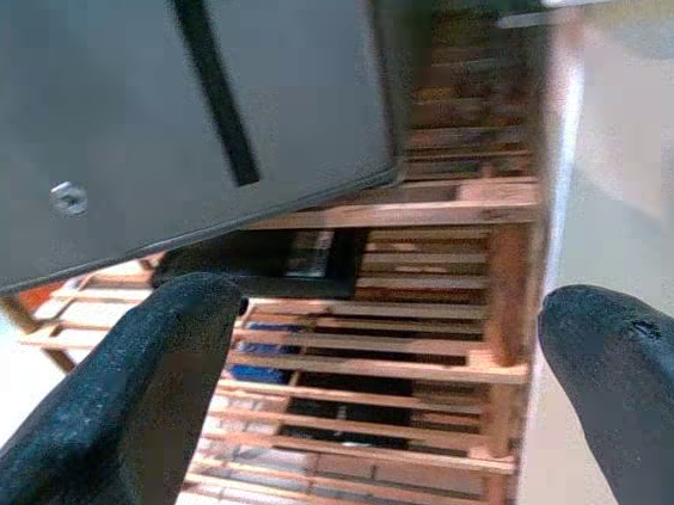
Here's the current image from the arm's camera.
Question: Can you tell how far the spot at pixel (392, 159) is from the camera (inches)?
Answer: Approx. 11.5 inches

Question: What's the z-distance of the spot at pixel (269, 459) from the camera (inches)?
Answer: Approx. 32.6 inches

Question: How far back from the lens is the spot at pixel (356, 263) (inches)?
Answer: Approx. 18.6 inches

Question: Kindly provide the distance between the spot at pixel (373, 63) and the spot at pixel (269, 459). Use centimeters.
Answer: Approx. 74.5 centimeters

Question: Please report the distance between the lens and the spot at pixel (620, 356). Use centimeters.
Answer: Approx. 7.2 centimeters

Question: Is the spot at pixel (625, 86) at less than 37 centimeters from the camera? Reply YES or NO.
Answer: YES

